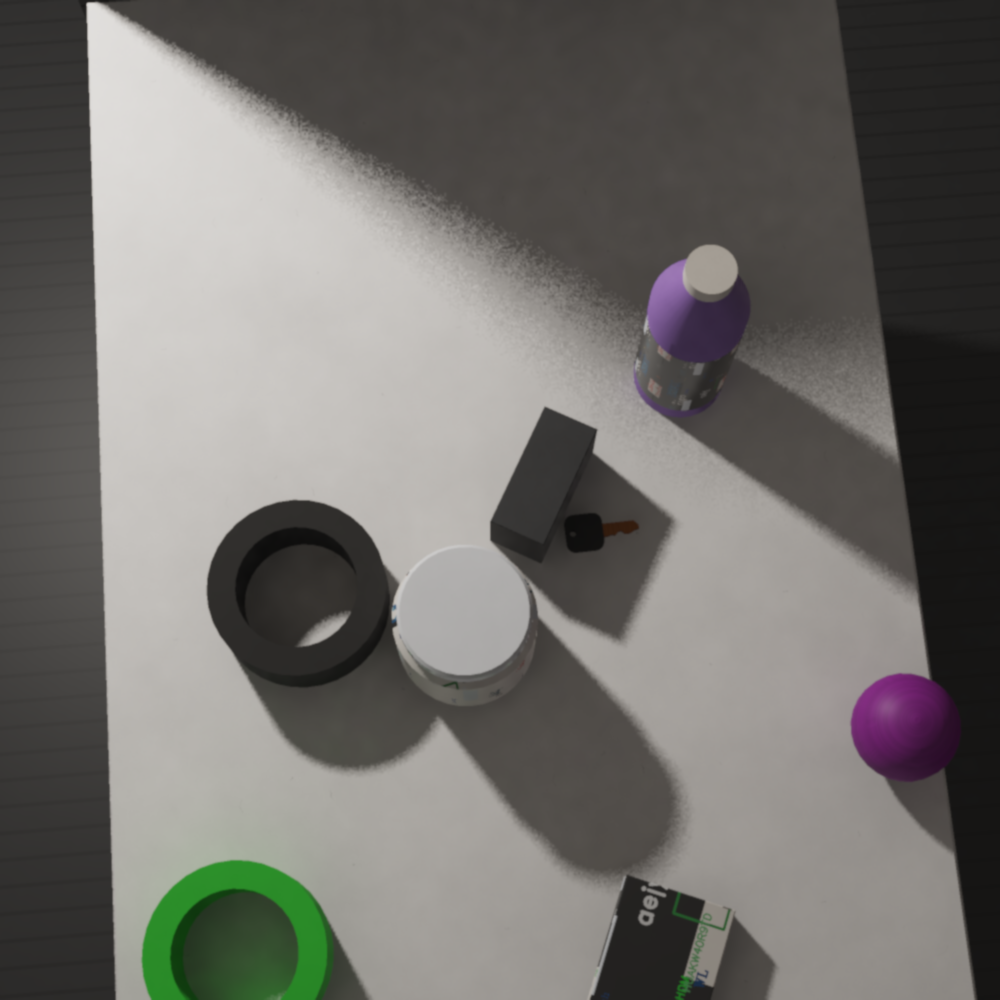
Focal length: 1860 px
Distance from the spot at pixel (701, 913) to the jar located at (465, 625)? -> 229 millimetres
I want to know how far the key located at (592, 531) is from the ball located at (905, 727). -> 236 millimetres
Next, the distance between the spot at pixel (102, 813) and the spot at pixel (630, 884). -> 946 millimetres
How far is it from the spot at pixel (516, 630) over to the spot at pixel (688, 375)? -> 194 millimetres
the jar located at (465, 625) or the spot at pixel (102, 813) nearer to camera -> The jar located at (465, 625)
what's the real distance the spot at pixel (856, 734) to the spot at pixel (265, 522) -> 389 millimetres
